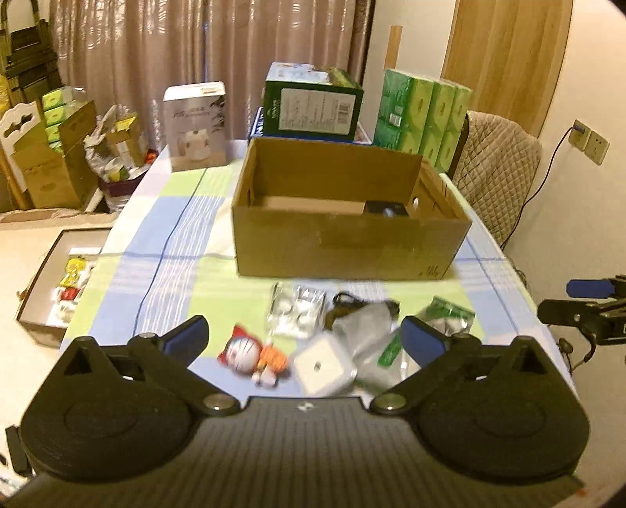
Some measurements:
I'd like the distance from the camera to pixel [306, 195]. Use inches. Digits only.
23
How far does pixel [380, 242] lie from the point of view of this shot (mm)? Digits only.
384
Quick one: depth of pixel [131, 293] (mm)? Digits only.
371
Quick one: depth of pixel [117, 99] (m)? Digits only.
1.23
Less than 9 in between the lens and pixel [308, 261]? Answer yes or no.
no
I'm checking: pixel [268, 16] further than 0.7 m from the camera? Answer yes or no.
yes
